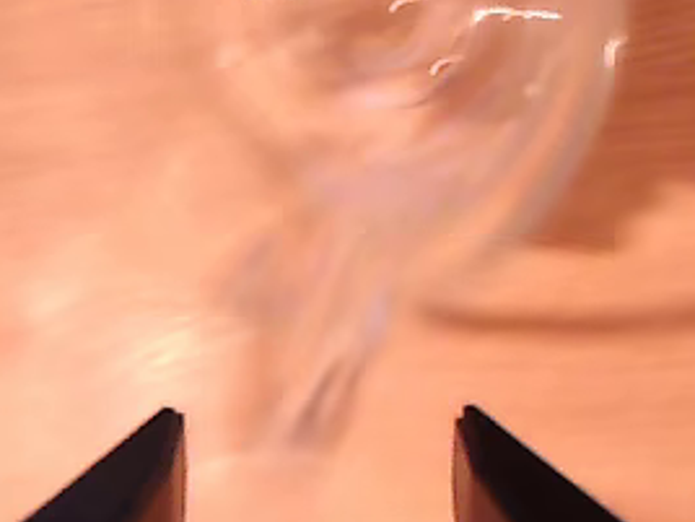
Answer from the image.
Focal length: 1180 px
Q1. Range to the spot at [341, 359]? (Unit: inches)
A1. The depth is 9.2 inches.

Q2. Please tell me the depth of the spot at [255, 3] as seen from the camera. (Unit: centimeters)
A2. Roughly 22.2 centimeters from the viewpoint.

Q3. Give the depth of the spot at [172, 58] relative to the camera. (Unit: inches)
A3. The spot at [172, 58] sits about 8.9 inches away.

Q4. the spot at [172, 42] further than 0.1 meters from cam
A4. yes

